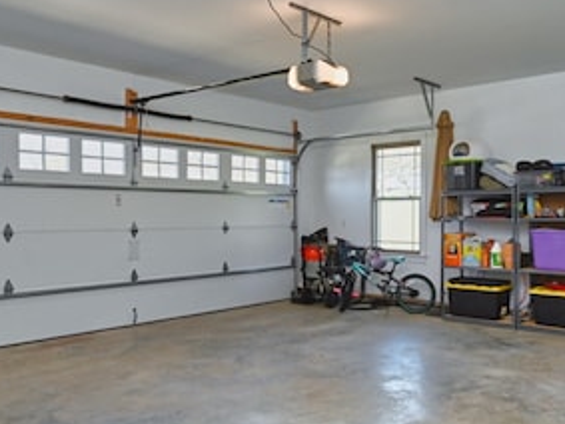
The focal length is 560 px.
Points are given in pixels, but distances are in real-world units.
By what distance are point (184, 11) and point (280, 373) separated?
2865 millimetres

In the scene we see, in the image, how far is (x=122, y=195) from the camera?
6587 mm

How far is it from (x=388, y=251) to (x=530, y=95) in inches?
111

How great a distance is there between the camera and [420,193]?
721 centimetres

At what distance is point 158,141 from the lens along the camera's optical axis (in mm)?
6862

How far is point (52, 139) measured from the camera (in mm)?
6143

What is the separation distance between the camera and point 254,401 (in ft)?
12.5

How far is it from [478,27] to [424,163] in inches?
110

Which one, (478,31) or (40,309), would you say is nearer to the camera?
(478,31)

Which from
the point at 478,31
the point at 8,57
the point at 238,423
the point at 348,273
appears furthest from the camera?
the point at 348,273

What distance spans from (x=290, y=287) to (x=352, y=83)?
3.14 metres

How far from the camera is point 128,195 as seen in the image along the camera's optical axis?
663cm

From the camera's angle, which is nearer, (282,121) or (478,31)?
(478,31)

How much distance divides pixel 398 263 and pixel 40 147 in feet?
13.8

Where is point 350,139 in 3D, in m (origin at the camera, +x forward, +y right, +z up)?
(7.98, 1.02, 1.04)

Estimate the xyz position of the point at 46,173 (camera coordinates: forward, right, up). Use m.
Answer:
(6.10, -2.23, 0.38)

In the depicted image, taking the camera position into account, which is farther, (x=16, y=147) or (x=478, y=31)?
(x=16, y=147)

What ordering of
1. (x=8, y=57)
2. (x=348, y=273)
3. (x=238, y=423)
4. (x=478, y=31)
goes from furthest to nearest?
1. (x=348, y=273)
2. (x=8, y=57)
3. (x=478, y=31)
4. (x=238, y=423)

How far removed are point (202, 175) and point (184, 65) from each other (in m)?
1.57

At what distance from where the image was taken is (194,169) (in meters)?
7.21

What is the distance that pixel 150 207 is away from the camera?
268 inches

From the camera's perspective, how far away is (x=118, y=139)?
6567 millimetres

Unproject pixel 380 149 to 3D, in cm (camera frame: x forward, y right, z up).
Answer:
(771, 140, 88)
